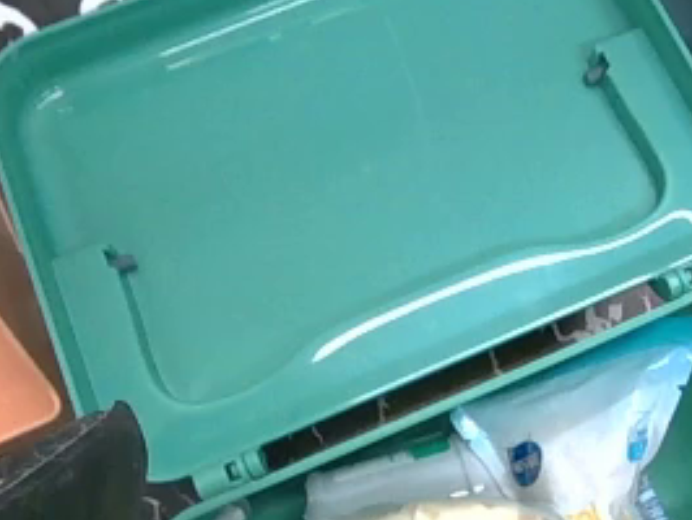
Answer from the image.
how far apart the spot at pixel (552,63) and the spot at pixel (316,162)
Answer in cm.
8.8 centimetres.

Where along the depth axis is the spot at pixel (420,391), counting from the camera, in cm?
29.9 centimetres.

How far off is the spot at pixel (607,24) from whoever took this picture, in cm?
34.8 centimetres.

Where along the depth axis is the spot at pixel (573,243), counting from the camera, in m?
0.318 metres.

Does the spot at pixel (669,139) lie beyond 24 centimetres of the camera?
Yes.

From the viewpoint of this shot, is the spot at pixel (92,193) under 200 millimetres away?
No.

